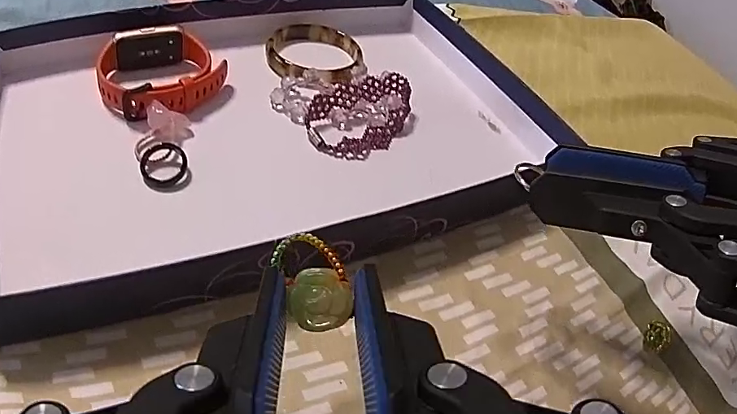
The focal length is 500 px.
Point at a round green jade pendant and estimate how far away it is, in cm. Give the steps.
Pixel: (318, 296)
Opposite edges: (320, 268), (320, 331)
Apparent size = 331 - 268 = 63 px
Real size ~ 1.6 cm
Depth = focal length * real size / apparent size = 500 * 1.6 / 63 = 12.7 cm
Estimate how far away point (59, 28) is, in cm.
26.4
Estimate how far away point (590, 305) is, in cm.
20.3
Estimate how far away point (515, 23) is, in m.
0.404
